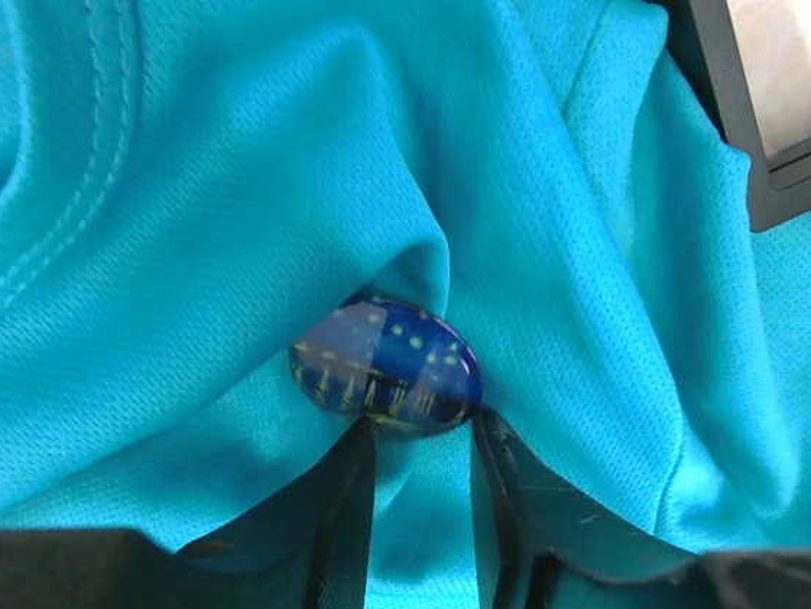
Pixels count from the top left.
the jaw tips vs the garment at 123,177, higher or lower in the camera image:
lower
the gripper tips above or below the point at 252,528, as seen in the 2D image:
above
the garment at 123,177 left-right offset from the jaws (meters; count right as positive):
-0.052
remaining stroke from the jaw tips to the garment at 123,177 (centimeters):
0.8
